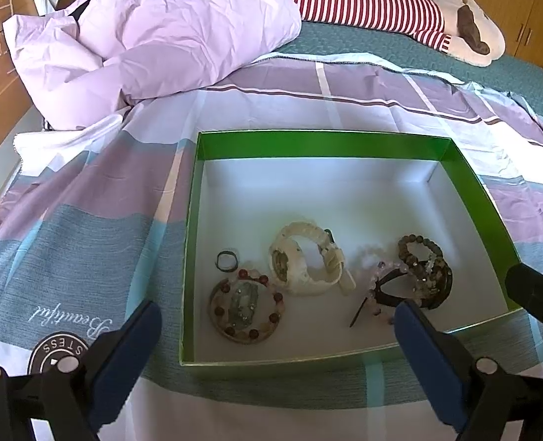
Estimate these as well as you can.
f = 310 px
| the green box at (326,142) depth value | 11.5 inches |
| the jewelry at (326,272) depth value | 10.5 inches |
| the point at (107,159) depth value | 12.8 inches |
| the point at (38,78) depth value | 12.2 inches |
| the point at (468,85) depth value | 21.1 inches |
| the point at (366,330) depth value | 9.4 inches |
